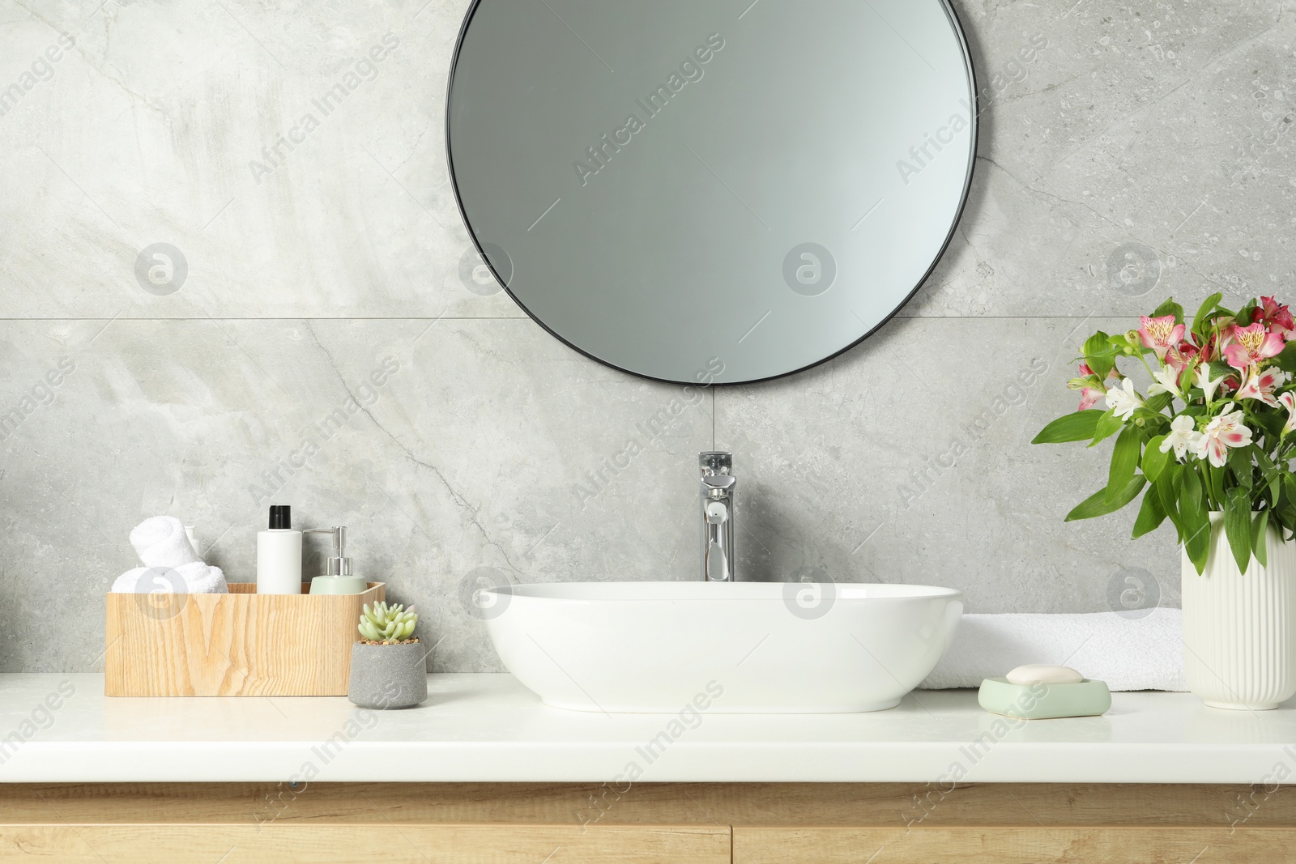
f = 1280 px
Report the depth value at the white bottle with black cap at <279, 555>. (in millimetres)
1405 millimetres
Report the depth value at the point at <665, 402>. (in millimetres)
1517 millimetres
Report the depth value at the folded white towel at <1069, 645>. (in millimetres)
1345 millimetres
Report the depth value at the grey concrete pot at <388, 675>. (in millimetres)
1248 millimetres
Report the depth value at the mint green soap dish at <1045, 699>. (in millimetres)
1199 millimetres
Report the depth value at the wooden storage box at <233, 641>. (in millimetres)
1328 millimetres
